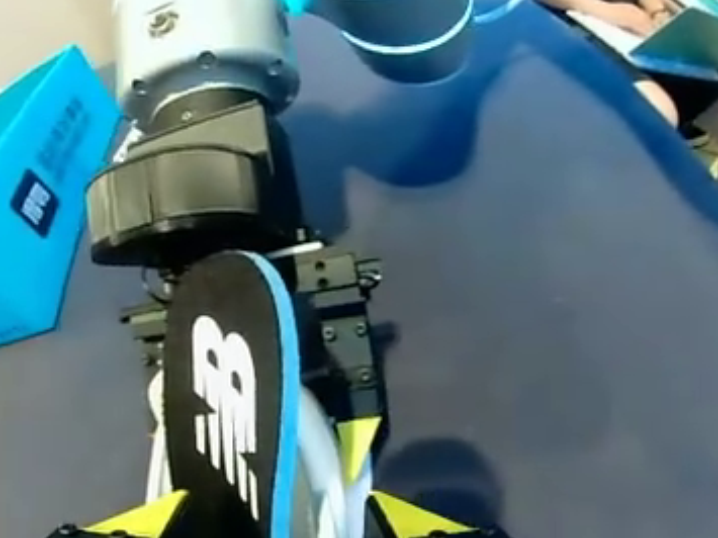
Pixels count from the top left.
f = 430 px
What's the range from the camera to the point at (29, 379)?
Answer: approximately 288 mm
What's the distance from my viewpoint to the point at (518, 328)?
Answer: approximately 254 mm
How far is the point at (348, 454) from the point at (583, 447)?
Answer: approximately 140 mm
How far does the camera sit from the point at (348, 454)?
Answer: approximately 173 mm
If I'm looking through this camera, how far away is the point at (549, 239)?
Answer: approximately 288 mm
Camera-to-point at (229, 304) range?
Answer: approximately 109 mm
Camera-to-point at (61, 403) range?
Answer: approximately 269 mm
